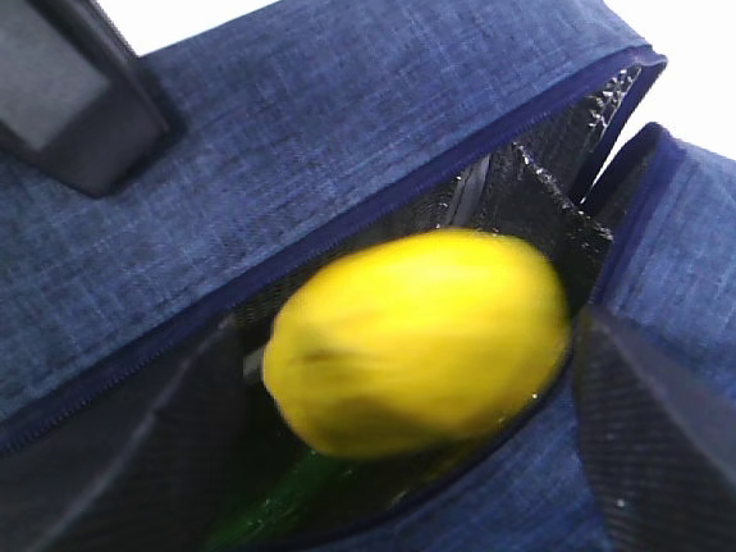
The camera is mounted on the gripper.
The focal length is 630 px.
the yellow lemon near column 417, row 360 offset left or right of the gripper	0.2 centimetres to the right
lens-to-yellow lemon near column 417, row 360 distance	12.1 centimetres
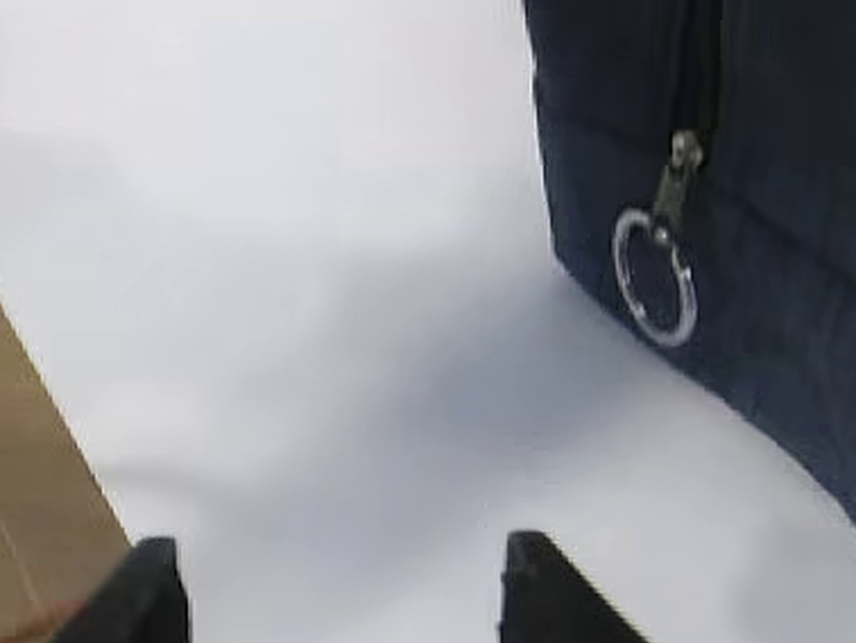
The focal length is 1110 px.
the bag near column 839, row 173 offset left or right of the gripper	8.8 centimetres to the right
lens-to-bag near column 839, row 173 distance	19.2 centimetres
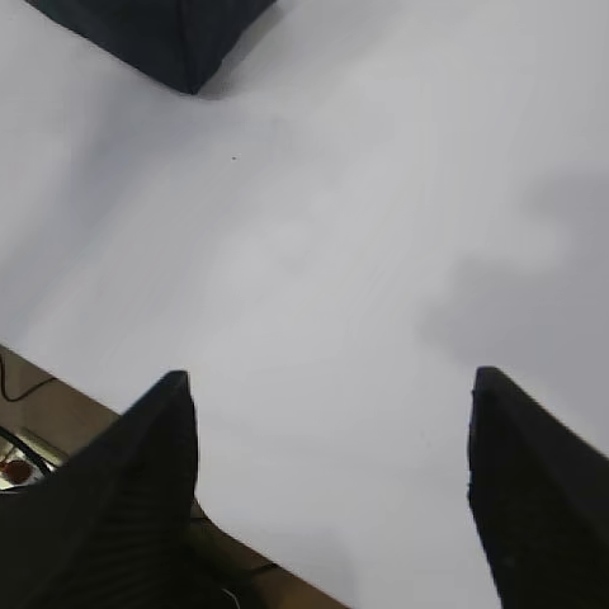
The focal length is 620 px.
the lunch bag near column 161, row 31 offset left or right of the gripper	10.6 centimetres to the left
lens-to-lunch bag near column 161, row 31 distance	42.3 centimetres
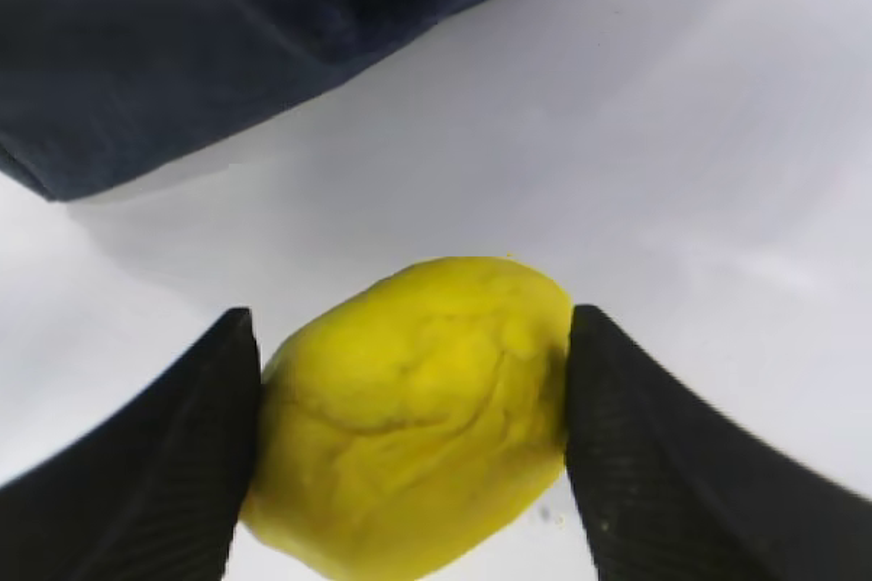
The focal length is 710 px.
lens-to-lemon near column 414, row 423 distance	10.8 centimetres
